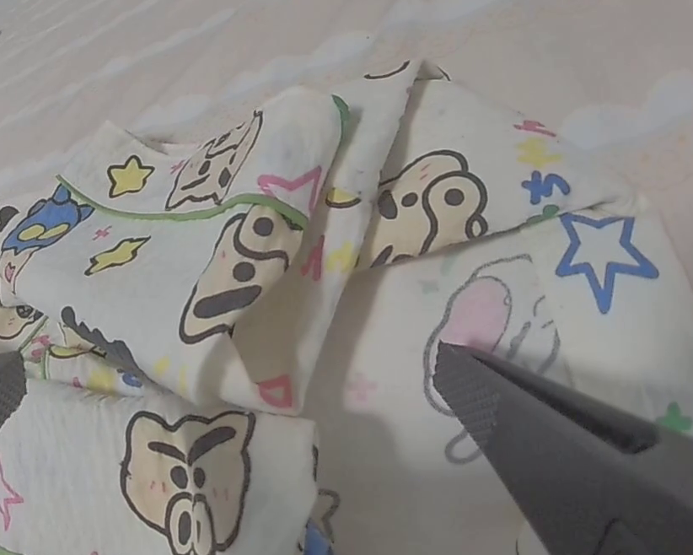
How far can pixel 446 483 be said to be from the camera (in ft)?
0.361

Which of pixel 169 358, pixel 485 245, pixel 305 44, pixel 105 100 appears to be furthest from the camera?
pixel 105 100

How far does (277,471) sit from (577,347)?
0.075 m

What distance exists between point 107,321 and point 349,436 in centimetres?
7.2

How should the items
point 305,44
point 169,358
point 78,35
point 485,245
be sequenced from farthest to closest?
point 78,35 > point 305,44 > point 485,245 > point 169,358

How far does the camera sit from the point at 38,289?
0.430 ft

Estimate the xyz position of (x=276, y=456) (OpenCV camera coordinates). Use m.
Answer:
(-0.015, 0.042, 0.103)

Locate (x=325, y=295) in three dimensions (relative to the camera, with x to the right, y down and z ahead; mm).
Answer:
(-5, 5, 116)

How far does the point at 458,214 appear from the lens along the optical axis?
115mm

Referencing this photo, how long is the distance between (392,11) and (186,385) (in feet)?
0.551

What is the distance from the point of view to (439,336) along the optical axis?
0.123 m

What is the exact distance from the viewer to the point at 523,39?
144mm

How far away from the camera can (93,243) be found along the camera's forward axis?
0.140m

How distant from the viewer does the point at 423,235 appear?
119mm

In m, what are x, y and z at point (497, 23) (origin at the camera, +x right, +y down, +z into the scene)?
(0.063, -0.091, 0.150)

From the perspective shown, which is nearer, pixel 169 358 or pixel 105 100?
pixel 169 358

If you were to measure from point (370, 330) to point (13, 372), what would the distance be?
0.305 ft

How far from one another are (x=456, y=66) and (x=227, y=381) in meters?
0.130

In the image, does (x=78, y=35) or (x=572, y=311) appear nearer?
(x=572, y=311)

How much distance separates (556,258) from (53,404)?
0.144 m

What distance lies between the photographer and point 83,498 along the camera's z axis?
4.31 inches

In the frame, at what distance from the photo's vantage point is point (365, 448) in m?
0.119
